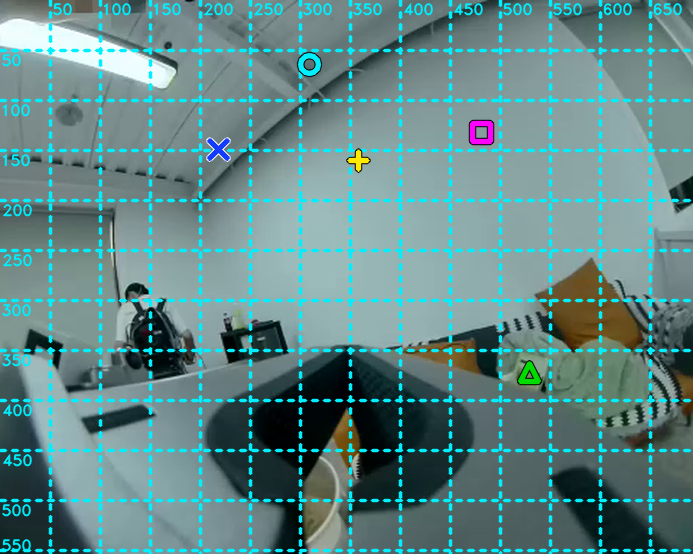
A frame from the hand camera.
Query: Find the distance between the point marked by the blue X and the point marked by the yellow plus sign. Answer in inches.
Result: 63.5
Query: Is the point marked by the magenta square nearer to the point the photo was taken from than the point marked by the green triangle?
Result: no
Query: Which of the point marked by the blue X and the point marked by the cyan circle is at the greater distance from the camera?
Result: point marked by the blue X
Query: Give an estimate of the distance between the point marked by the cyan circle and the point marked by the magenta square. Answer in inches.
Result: 55.4
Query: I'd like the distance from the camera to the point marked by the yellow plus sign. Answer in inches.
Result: 55.5
